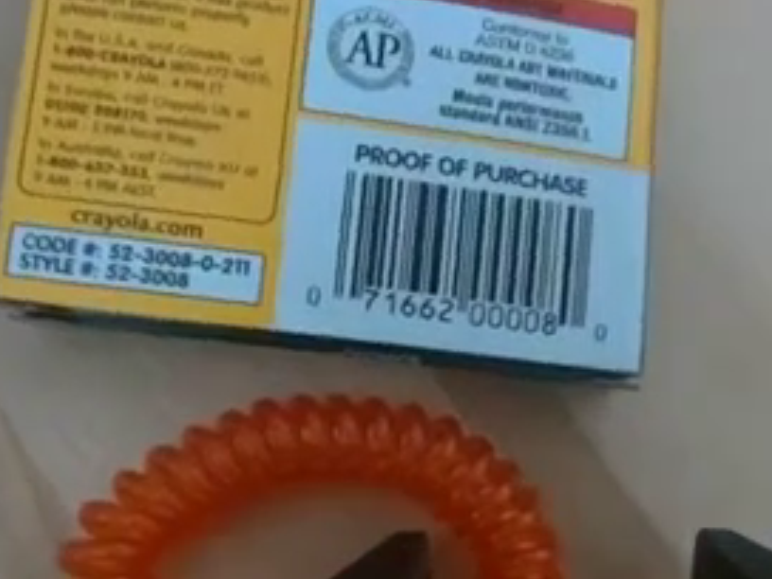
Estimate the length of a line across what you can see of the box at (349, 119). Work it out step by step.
Actual size ≈ 6.5 cm
Endpoints: (18, 102), (650, 136)
Size in the image = √((650 − 18)² + (136 − 102)²) = 633 px
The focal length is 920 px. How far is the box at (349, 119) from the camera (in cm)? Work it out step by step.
Depth = focal length × actual size / size in the image = 920 × 6.5 / 633 = 9.4 cm
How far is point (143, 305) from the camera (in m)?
0.090
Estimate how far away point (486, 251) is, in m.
0.096
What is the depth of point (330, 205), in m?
0.093
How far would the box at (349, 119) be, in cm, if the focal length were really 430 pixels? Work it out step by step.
Depth = focal length × actual size / size in the image = 430 × 6.5 / 633 = 4.4 cm
